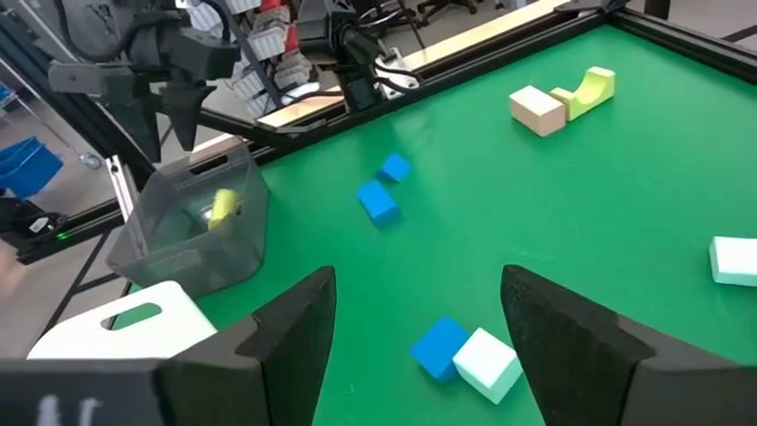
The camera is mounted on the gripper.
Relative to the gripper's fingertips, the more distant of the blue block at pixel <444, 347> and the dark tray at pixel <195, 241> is the dark tray.
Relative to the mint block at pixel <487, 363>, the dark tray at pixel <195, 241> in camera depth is farther.
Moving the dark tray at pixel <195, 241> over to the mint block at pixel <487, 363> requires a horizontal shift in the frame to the right.
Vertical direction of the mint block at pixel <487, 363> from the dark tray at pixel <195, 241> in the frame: down
